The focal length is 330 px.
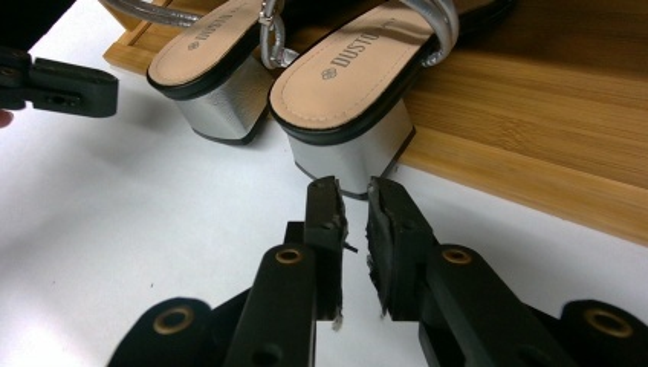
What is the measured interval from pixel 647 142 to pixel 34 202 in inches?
15.41

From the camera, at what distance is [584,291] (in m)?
0.131

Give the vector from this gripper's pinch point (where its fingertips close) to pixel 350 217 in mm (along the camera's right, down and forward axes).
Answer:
(6, 9, 63)

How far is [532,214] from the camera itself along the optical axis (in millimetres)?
148

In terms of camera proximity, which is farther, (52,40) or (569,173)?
(52,40)

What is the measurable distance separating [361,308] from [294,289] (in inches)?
4.13

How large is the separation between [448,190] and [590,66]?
0.093 metres

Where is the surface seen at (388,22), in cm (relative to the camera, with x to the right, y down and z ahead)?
(3.1, -7.5, 15.3)

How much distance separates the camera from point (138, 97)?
281 millimetres

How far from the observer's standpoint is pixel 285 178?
0.200 metres

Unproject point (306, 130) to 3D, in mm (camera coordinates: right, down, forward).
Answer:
(-6, -21, 131)

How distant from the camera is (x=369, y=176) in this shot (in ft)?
0.515

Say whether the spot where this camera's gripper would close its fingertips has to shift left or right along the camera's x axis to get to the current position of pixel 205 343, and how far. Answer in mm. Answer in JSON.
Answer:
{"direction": "left", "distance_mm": 28}

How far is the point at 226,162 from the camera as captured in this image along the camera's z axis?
8.62 inches

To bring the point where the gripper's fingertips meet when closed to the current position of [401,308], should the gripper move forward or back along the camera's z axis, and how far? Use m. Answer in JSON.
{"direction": "back", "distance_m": 0.033}

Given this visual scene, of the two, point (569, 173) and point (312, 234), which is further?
point (569, 173)

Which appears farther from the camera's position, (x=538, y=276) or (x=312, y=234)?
(x=538, y=276)

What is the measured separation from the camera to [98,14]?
0.367 meters

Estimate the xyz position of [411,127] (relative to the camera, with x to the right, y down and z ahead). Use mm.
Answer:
(45, -29, 168)

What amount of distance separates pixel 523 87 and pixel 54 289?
309 millimetres

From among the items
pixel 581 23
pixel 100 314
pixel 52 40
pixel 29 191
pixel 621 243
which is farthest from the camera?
pixel 52 40

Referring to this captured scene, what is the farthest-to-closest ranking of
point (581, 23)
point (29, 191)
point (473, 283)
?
point (29, 191)
point (581, 23)
point (473, 283)

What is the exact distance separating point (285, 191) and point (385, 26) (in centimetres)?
10.2

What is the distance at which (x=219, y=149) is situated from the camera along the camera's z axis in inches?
8.92

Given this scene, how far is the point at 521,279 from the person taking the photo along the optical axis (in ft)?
0.457

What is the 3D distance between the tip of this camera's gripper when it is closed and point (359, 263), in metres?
0.061

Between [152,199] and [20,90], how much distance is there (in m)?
0.090
